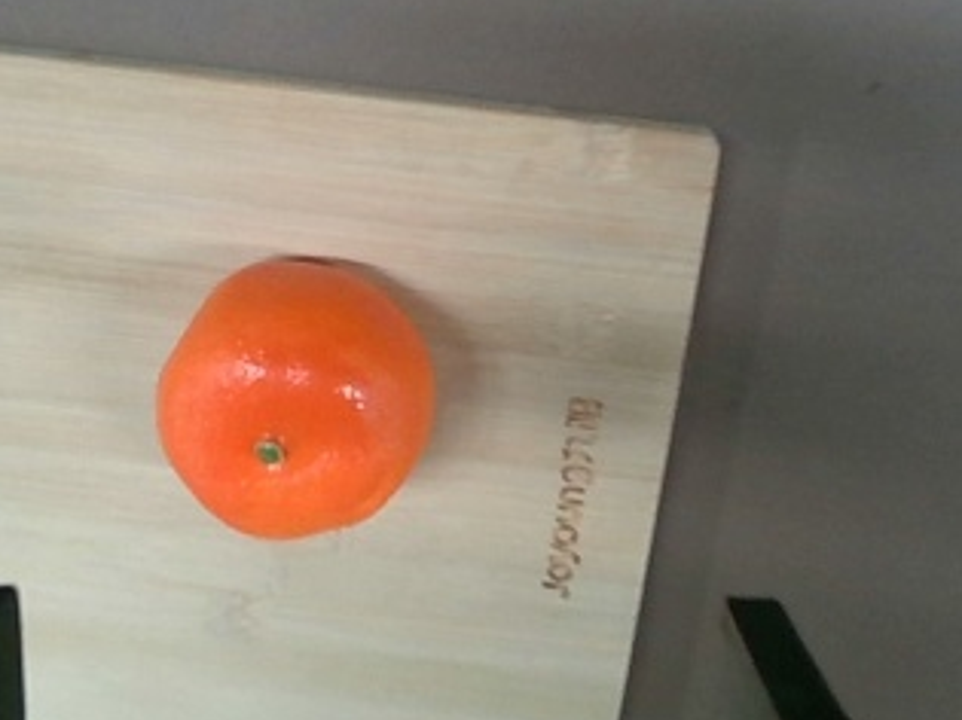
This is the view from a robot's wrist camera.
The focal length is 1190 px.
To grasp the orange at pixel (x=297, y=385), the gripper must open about 7 cm.
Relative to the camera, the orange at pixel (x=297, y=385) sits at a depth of 30 cm.
